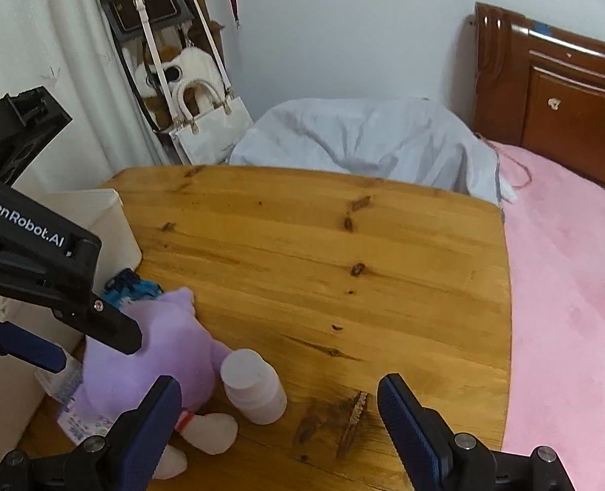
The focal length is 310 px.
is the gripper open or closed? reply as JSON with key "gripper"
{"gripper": "open"}
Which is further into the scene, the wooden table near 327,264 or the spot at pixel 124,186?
the spot at pixel 124,186
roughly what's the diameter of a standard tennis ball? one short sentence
A standard tennis ball is about 6.7 cm in diameter.
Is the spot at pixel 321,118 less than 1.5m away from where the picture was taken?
yes
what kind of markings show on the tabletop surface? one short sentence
It has visible wood grain with dark knots scattered across it.
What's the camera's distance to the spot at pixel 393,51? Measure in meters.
0.724m
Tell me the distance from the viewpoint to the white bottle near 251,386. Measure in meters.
0.137m
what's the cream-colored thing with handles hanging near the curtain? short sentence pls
It's a handbag.
